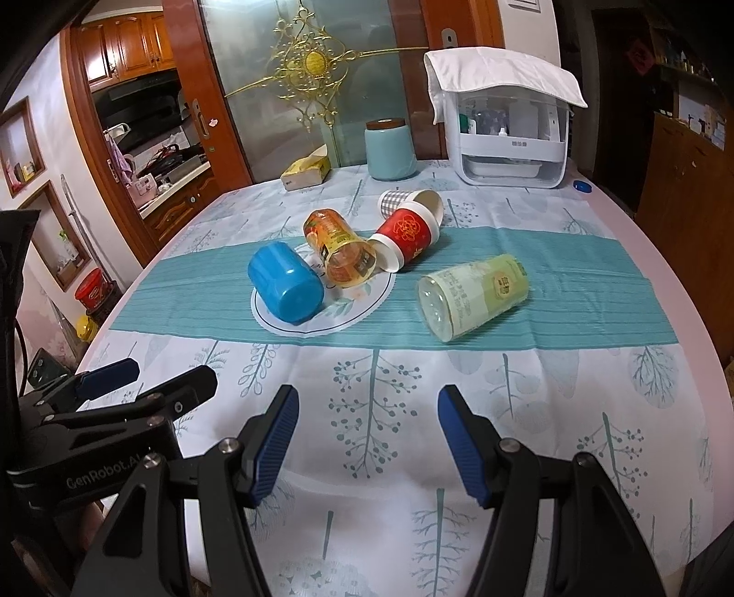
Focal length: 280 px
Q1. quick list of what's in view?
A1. Cups, canister, tissue box, tablecloth, white cabinet, gripper

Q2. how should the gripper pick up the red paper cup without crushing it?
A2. Gently, with light grip force

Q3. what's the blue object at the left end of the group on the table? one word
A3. Cup

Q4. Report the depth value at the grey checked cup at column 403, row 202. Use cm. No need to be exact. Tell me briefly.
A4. About 35 centimeters from the camera.

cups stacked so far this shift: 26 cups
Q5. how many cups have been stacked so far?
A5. 26 cups have been stacked so far this shift.

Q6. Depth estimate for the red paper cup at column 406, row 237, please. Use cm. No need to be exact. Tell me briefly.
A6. 32 centimeters from the camera.

